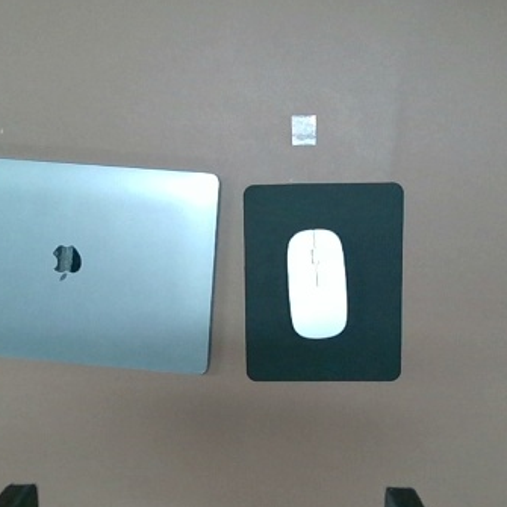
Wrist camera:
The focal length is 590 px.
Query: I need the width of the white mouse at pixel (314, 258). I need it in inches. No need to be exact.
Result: Somewhere near 2 in.
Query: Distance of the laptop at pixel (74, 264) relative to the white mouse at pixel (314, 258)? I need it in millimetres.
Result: Around 250 mm.
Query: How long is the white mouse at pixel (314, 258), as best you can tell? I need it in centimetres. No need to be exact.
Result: Somewhere around 11 cm.
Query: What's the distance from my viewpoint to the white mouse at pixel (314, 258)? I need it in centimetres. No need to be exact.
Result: I'd say 61 cm.
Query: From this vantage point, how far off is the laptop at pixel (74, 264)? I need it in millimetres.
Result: 616 mm.
